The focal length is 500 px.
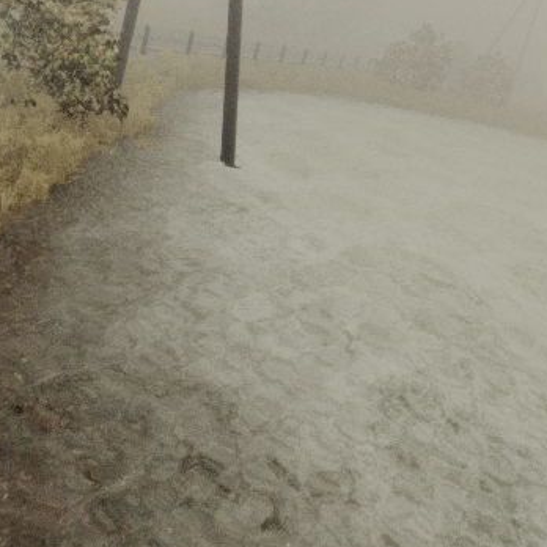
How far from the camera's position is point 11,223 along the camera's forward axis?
5.32 m

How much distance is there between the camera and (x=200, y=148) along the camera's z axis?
32.6ft

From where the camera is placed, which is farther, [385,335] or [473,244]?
[473,244]

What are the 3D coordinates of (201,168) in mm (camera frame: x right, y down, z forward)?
(-1318, -1922, 8935)

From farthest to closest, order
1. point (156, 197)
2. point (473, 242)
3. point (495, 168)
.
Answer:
point (495, 168)
point (473, 242)
point (156, 197)

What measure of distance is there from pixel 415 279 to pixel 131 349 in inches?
190

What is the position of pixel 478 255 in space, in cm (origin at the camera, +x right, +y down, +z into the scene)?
(354, -43, 976)

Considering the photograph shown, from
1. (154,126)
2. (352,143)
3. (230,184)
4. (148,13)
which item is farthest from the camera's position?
(148,13)

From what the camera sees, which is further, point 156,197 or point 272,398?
point 156,197

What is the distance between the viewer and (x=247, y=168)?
979 centimetres

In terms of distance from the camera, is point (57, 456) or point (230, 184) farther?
point (230, 184)

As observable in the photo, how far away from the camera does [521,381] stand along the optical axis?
6463mm

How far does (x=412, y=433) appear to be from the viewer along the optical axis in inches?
196

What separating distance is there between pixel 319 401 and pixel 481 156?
1687cm

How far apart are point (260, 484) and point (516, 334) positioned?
491 centimetres

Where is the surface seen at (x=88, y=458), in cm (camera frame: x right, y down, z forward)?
(-125, 121, 346)

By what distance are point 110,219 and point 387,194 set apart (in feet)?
22.7

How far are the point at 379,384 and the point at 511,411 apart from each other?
1450 millimetres

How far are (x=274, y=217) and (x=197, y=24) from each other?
29.8 m

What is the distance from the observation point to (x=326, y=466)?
14.0 feet

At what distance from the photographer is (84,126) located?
804 centimetres

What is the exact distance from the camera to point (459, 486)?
4.66 metres

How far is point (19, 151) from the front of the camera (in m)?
6.57
